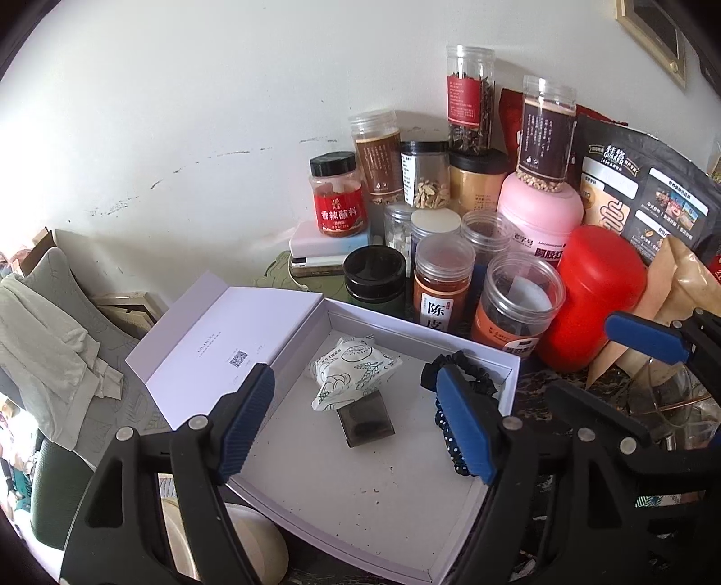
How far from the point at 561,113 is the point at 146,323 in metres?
1.120

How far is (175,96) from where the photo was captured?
31.5 cm

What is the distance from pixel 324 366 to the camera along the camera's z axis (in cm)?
27.5

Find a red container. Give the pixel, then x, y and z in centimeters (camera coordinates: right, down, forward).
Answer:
(595,292), at (24.2, 0.2, 20.4)

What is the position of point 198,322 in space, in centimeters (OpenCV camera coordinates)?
(-28.2, 5.6, 43.5)

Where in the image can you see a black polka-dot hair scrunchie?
(450,444)

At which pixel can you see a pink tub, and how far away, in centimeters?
(538, 220), 26.5 centimeters

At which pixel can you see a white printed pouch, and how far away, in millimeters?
[354,371], 260 millimeters

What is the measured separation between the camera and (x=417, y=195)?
0.347 metres

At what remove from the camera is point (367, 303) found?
1.131ft

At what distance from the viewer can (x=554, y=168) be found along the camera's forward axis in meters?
0.231

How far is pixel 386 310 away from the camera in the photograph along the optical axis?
0.350m

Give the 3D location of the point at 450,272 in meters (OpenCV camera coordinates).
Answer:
(0.095, -0.019, 0.270)

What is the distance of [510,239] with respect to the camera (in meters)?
0.286

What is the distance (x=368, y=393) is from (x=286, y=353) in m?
0.107

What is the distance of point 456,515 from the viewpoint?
0.197m

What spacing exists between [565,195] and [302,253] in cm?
40.2

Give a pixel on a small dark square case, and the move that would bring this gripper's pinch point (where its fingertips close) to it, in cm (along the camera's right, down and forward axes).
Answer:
(366, 418), offset (1.0, 9.5, 13.1)

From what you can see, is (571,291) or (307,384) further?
(307,384)

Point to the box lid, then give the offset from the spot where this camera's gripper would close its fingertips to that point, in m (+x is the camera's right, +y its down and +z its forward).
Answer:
(216, 341), offset (-0.202, 0.038, 0.226)

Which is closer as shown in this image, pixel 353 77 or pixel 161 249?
pixel 353 77

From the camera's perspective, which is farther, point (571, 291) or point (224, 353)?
point (224, 353)

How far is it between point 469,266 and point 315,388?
23.1 centimetres
